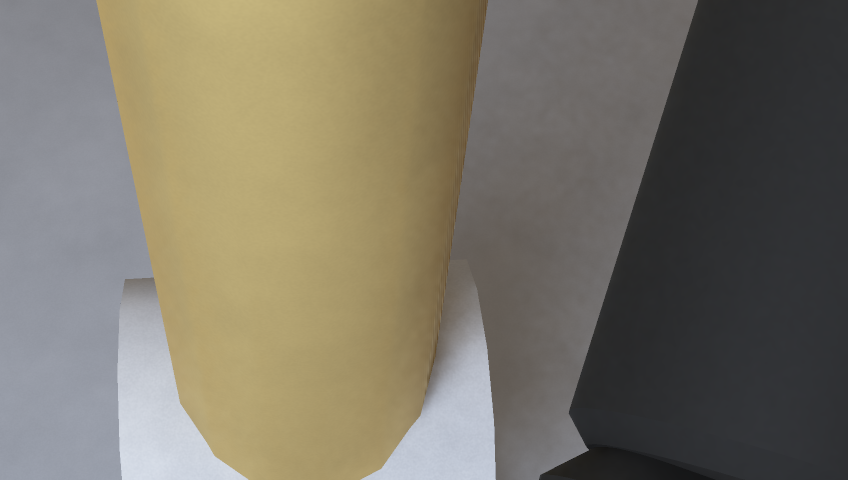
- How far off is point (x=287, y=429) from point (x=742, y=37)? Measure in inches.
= 10.6
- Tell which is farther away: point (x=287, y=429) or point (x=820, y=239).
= point (x=287, y=429)
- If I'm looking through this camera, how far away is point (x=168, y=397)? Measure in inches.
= 17.3
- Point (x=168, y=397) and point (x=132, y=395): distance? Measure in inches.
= 0.4
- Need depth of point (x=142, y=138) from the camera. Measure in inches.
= 12.0
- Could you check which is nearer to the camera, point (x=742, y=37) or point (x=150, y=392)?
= point (x=742, y=37)
